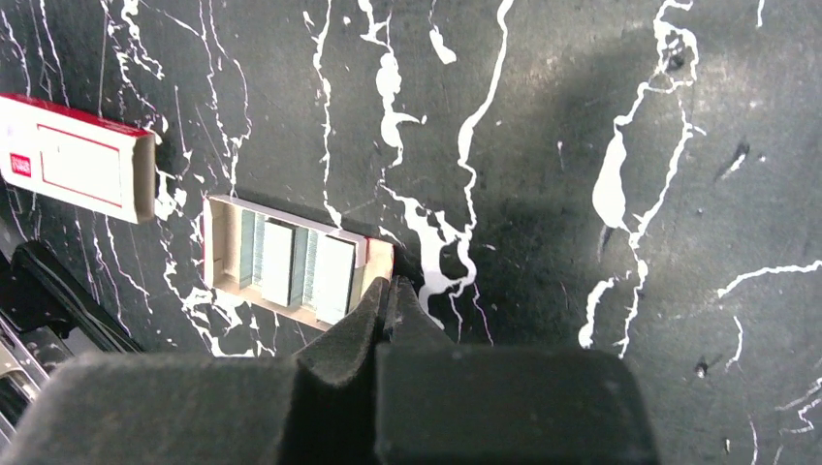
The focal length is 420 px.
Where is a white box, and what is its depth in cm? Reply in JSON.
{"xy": [76, 157], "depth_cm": 17.7}
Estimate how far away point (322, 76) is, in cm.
14.2
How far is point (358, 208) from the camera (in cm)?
15.1
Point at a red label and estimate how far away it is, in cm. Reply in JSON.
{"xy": [21, 164], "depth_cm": 18.5}
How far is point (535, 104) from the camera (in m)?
0.120
